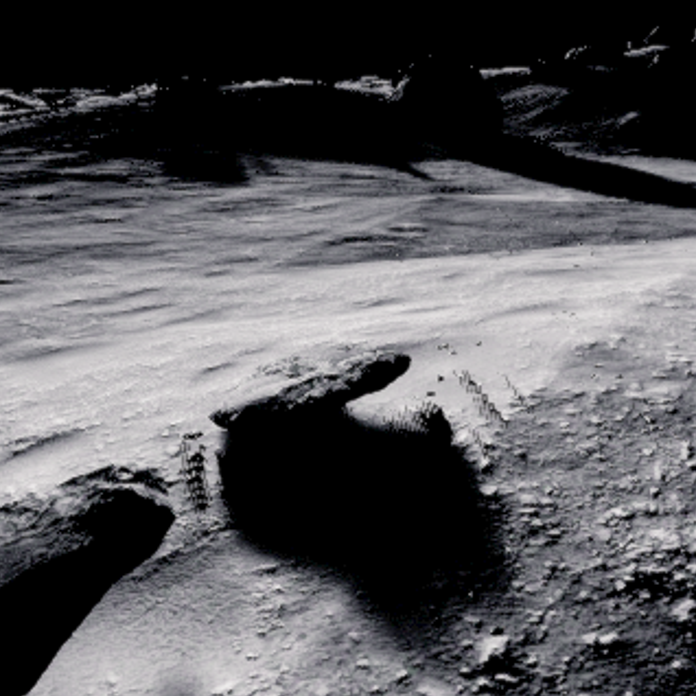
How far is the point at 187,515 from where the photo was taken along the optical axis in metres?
3.37

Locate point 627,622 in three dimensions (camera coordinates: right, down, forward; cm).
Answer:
(97, 96, 235)

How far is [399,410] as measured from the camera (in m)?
4.00

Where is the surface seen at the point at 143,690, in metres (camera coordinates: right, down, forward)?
(-0.67, 1.13, 2.32)

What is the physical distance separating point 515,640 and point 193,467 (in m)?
2.12

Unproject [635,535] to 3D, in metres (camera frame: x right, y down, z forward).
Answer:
(1.17, 0.76, 2.75)

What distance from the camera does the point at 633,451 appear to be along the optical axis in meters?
3.28

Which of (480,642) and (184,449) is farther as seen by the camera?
(184,449)

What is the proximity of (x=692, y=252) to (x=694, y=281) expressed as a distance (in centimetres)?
287

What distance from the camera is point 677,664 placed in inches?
85.7

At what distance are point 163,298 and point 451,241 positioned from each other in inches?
205

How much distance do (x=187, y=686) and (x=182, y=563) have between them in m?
0.74

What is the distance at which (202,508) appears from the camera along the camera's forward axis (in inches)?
134

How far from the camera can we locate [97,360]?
269 inches

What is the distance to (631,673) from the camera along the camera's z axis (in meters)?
2.16

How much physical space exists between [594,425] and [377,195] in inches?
602

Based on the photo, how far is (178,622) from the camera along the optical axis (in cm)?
262

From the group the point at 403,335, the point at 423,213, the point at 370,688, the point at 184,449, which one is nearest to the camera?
the point at 370,688

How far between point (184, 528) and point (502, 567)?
4.86ft

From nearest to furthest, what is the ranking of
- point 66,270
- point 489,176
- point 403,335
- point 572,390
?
point 572,390 < point 403,335 < point 66,270 < point 489,176

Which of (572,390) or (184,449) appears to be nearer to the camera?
(572,390)

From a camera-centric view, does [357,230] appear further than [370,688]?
Yes

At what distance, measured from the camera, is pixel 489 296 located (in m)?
7.38
